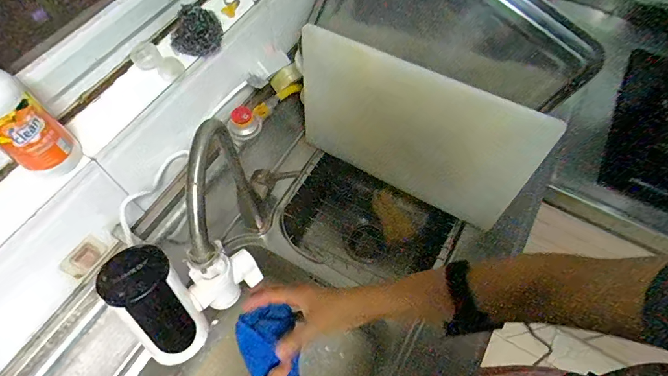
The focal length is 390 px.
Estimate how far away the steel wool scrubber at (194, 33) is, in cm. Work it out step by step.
Edges: (194, 3), (194, 57)
Physical size ≈ 8.2 cm
Size in the image = 57 − 3 = 54 px
Depth = focal length × physical size / size in the image = 390 × 8.2 / 54 = 59.2 cm
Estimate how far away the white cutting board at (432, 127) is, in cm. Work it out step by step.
Edges: (300, 33), (563, 135)
Physical size ≈ 47.1 cm
Size in the image = √((563 − 300)² + (135 − 33)²) = 282 px
Depth = focal length × physical size / size in the image = 390 × 47.1 / 282 = 65.1 cm
